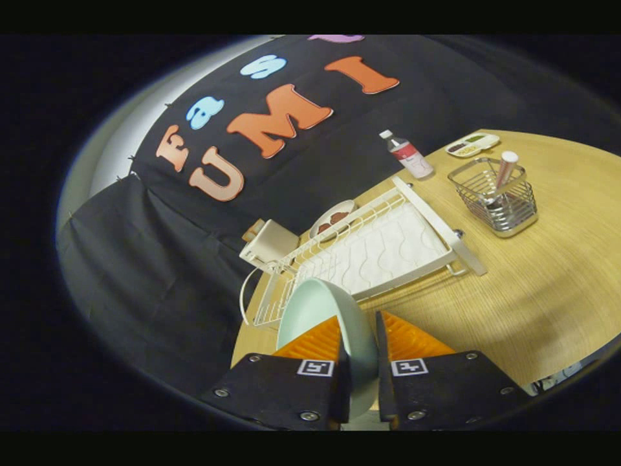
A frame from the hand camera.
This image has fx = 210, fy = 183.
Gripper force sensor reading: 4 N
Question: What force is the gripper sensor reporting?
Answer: 4 N.

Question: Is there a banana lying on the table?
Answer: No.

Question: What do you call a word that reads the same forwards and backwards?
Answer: A word that reads the same in both directions is called a palindrome.

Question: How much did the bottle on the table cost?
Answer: The photo can't tell that.

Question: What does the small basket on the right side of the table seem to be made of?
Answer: Metal wire.

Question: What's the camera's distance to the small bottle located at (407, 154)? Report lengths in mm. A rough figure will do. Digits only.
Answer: 447

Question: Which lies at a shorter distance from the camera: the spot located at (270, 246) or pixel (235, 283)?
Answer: spot located at (270, 246)

